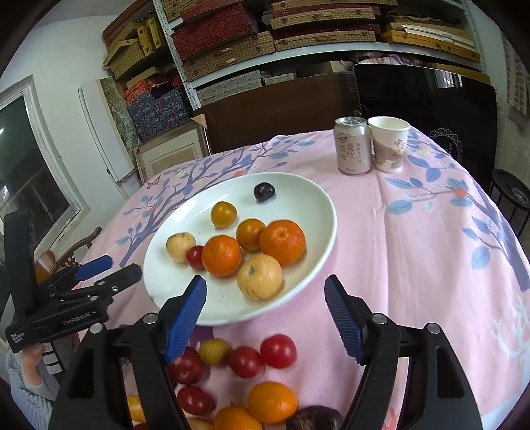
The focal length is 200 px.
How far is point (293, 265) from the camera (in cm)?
20.9
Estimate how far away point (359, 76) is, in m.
0.68
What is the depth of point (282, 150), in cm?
46.3
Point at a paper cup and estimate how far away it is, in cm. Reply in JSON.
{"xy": [389, 132], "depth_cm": 24.0}
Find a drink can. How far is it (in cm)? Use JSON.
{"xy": [350, 132], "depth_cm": 27.4}
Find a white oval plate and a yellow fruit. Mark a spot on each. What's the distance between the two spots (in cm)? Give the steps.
White oval plate: at (298, 200), depth ≈ 28.5 cm
Yellow fruit: at (258, 278), depth ≈ 17.6 cm
Difference across the image ≈ 9.7 cm
Depth difference = 28.5 - 17.6 = 10.9 cm
Straight-line distance = sqrt(difference across the image^2 + depth difference^2) = sqrt(9.7^2 + 10.9^2) = 14.6 cm
